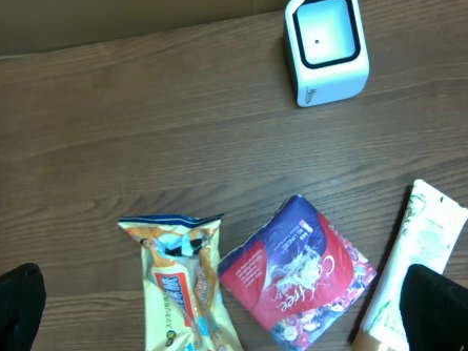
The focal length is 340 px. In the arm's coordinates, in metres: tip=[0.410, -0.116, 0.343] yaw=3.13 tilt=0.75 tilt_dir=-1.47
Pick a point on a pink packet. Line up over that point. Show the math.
Pink packet: at (296, 273)
Going straight down, the gripper lands at: (241, 267)
Error right in the picture ≈ 0.057 m
Error up in the picture ≈ -0.005 m
Picture right, in the arm's axes = (cos(yaw), sin(yaw)) = (cos(3.13), sin(3.13)) = (-1.000, 0.012)
Picture up, in the arm's axes = (-sin(yaw), cos(yaw)) = (-0.012, -1.000)
Move = error right × picture right + error up × picture up = 0.057 × (-1.000, 0.012) + (-0.005) × (-0.012, -1.000) = (-0.057, 0.006) m
Target = tip + move = (0.410, -0.116) + (-0.057, 0.006) = (0.353, -0.110) m
Distance to move = √((-0.057)² + 0.006²) = 0.057 m
Lined up to begin with (within 0.02 m)? 0.057 ≥ 0.02, so no
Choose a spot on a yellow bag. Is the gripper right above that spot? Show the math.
Yellow bag: at (188, 324)
Going straight down, the gripper lands at: (241, 267)
Error right in the picture ≈ -0.063 m
Error up in the picture ≈ -0.066 m
Picture right, in the arm's axes = (cos(yaw), sin(yaw)) = (cos(3.13), sin(3.13)) = (-1.000, 0.012)
Picture up, in the arm's axes = (-sin(yaw), cos(yaw)) = (-0.012, -1.000)
Move = error right × picture right + error up × picture up = -0.063 × (-1.000, 0.012) + (-0.066) × (-0.012, -1.000) = (0.064, 0.065) m
Target = tip + move = (0.410, -0.116) + (0.064, 0.065) = (0.474, -0.051) m
Distance to move = √(0.064² + 0.065²) = 0.091 m
Lined up (within 0.02 m)? 0.091 ≥ 0.02, so no
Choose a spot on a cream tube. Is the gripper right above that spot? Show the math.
Cream tube: at (436, 215)
Going straight down, the gripper lands at: (241, 267)
Error right in the picture ≈ 0.226 m
Error up in the picture ≈ 0.060 m
Picture right, in the arm's axes = (cos(yaw), sin(yaw)) = (cos(3.13), sin(3.13)) = (-1.000, 0.012)
Picture up, in the arm's axes = (-sin(yaw), cos(yaw)) = (-0.012, -1.000)
Move = error right × picture right + error up × picture up = 0.226 × (-1.000, 0.012) + 0.060 × (-0.012, -1.000) = (-0.227, -0.057) m
Target = tip + move = (0.410, -0.116) + (-0.227, -0.057) = (0.183, -0.173) m
Distance to move = √((-0.227)² + (-0.057)²) = 0.234 m
Lined up (within 0.02 m)? 0.234 ≥ 0.02, so no
